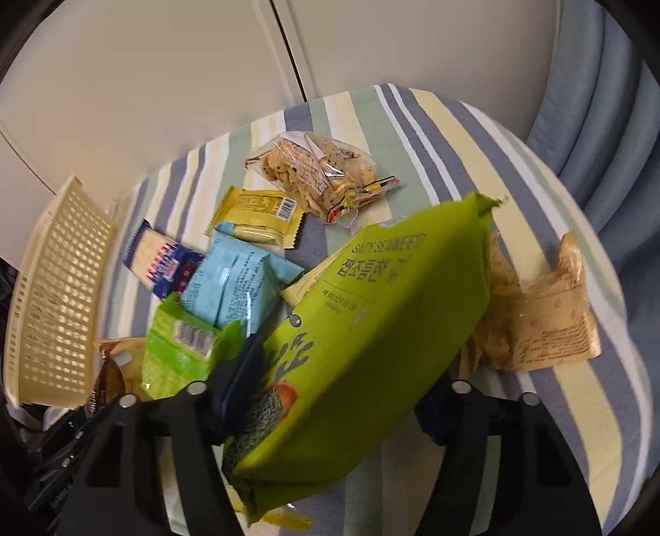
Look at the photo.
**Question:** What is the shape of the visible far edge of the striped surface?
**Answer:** Curved

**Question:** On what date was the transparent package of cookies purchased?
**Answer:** The photo cannot show that.

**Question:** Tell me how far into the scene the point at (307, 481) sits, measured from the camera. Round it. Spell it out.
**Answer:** six centimetres

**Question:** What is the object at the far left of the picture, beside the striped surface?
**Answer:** A cream perforated plastic basket

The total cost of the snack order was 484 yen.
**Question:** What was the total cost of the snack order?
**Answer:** 484 yen

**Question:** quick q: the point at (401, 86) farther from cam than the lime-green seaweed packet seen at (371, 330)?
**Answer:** yes

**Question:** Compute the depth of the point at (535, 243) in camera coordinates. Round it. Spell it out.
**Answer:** fourteen centimetres

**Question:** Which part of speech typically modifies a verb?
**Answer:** An adverb

